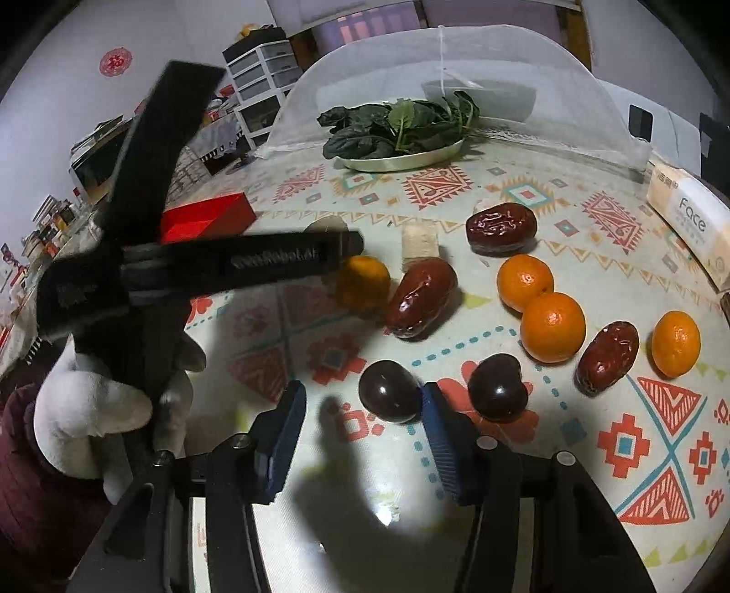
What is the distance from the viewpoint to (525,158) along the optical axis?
0.259 m

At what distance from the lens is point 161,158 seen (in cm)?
6.4

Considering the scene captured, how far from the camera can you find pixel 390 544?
0.088m

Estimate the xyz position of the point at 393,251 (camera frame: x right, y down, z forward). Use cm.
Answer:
(2.4, -4.6, 20.0)

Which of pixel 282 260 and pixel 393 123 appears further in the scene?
pixel 393 123

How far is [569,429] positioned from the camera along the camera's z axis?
96 mm

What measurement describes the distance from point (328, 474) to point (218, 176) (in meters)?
0.656

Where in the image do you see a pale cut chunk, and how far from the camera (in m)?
[420,244], 0.155 m

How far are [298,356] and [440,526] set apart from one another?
120 millimetres

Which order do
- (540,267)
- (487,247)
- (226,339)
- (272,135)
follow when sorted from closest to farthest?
(540,267)
(487,247)
(226,339)
(272,135)

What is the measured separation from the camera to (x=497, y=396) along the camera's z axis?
10.0 cm

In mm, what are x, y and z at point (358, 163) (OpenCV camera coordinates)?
(-2, -174, 289)

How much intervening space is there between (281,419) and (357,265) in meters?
0.092

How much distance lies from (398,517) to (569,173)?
35.8 centimetres

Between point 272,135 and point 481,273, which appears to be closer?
point 481,273

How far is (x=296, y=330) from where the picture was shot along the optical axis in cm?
17.5

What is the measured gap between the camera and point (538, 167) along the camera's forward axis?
0.242 m

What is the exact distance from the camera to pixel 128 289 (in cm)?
6.2

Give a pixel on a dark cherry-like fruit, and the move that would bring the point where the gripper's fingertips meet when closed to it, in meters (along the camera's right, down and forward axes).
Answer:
[388,395], offset (0.010, -0.003, -0.018)
